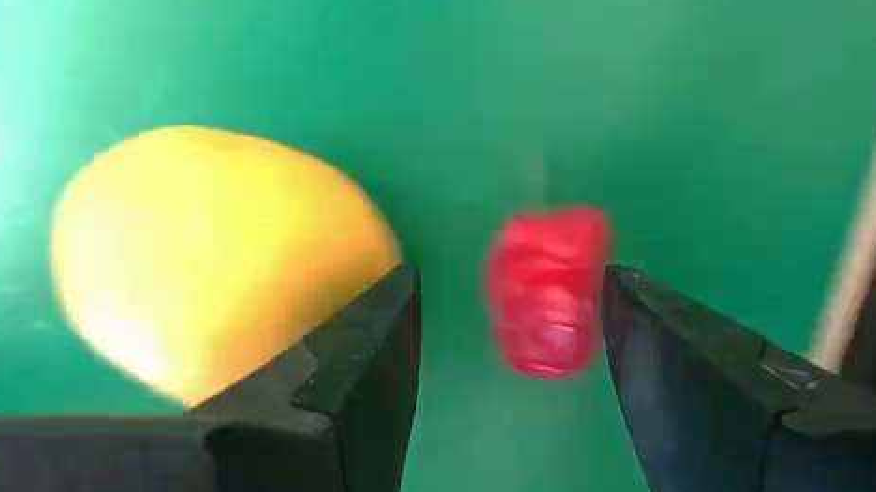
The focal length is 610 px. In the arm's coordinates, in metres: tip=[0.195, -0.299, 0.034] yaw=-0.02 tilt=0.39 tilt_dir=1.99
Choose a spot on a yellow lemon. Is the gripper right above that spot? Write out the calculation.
Yellow lemon: pixel (221, 236)
Where the gripper would land: (527, 263)
Gap right in the image ≈ -0.052 m
Gap up in the image ≈ 0.009 m
Image right, in the arm's axes = (cos(yaw), sin(yaw)) = (cos(-0.02), sin(-0.02)) = (1.000, -0.020)
Image up, in the arm's axes = (-sin(yaw), cos(yaw)) = (0.020, 1.000)
Move = gap right × image right + gap up × image up = -0.052 × (1.000, -0.020) + 0.009 × (0.020, 1.000) = (-0.052, 0.010) m
Target = tip + move = (0.195, -0.299) + (-0.052, 0.010) = (0.143, -0.289) m
Length of the move = √((-0.052)² + 0.010²) = 0.053 m
Lined up (within 0.02 m)? 0.053 ≥ 0.02, so no
